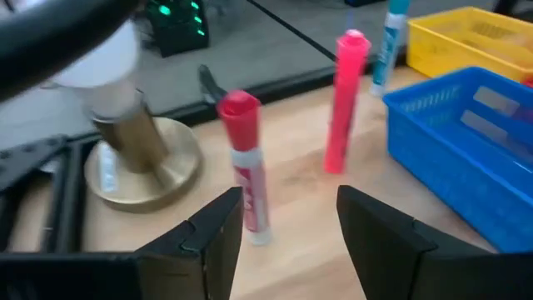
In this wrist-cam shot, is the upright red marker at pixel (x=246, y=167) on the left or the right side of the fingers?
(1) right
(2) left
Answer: 2
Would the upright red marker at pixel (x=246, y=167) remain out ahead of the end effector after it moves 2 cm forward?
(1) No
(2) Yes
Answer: 2
